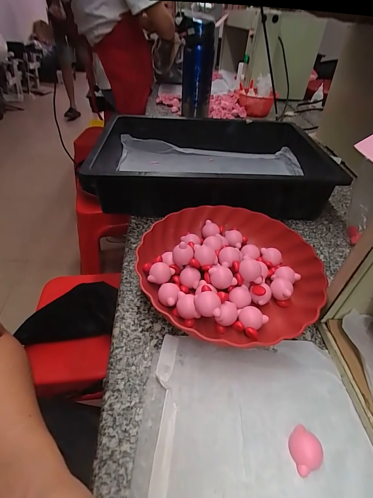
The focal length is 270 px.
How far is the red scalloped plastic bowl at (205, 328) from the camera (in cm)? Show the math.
Opposite edges: (138, 278), (327, 279)
Actual size parallel to the image plane ≈ 26.7 cm
Size in pixels = √((327 - 138)² + (279 - 278)²) = 189 px
Depth = focal length · actual size / size in pixels = 270 · 26.7 / 189 = 38.1 cm
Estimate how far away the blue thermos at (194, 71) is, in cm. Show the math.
Opposite edges: (195, 13), (195, 117)
Actual size parallel to the image plane ≈ 27.6 cm
Size in pixels = 117 - 13 = 104 px
Depth = focal length · actual size / size in pixels = 270 · 27.6 / 104 = 71.7 cm
